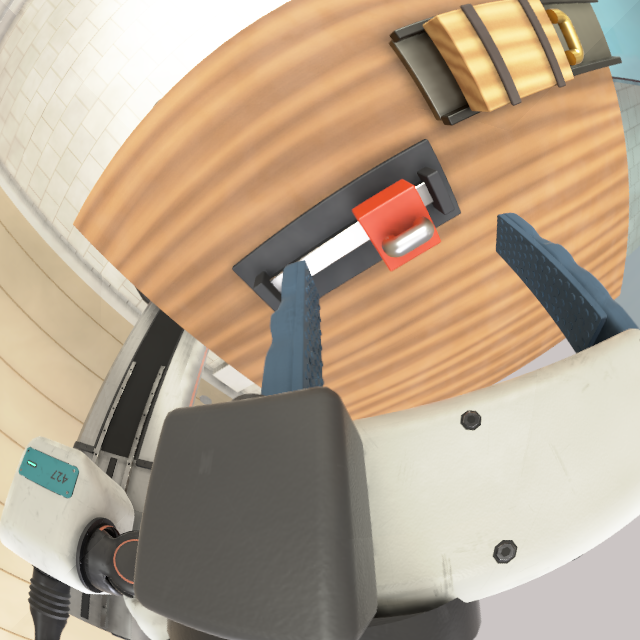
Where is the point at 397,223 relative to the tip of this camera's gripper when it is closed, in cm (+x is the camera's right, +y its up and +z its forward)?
(6.6, 5.8, 7.8)

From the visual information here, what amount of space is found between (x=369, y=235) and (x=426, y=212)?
5.3cm

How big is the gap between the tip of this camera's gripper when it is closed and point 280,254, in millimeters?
156

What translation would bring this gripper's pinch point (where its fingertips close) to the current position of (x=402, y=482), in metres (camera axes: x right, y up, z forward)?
(0.017, -0.050, -0.093)

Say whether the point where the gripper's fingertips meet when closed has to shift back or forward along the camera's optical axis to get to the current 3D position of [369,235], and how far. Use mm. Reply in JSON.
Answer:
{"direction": "forward", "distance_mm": 84}

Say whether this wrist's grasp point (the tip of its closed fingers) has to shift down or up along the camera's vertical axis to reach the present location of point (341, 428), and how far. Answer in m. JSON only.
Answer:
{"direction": "down", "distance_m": 0.035}

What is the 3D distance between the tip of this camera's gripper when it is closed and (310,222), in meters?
0.145

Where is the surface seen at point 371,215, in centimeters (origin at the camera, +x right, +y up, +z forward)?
(4.1, 8.3, 20.8)

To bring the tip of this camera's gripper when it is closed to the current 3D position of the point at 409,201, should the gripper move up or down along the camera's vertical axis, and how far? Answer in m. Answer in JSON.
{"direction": "up", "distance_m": 0.073}

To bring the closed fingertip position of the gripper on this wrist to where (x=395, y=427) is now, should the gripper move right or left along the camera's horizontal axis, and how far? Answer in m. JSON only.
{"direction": "right", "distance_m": 0.018}

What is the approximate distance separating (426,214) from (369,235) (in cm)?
5.2

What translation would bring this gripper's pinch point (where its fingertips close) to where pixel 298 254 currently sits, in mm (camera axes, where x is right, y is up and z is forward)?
(-19, 46, 146)

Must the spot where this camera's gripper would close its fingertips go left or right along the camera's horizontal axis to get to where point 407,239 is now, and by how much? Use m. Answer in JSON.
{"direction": "right", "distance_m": 0.068}

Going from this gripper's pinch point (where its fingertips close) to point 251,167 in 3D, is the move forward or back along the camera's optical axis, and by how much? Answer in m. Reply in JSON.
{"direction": "forward", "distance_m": 0.093}

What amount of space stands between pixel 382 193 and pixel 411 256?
0.061 meters

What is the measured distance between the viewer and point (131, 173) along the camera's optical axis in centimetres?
21.1

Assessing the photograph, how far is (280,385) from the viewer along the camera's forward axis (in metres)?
0.079

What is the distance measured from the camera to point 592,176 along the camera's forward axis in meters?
0.219

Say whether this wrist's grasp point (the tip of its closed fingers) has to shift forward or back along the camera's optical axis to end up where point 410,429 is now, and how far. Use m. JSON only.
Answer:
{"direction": "back", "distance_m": 0.087}

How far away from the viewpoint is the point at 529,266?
9.4cm
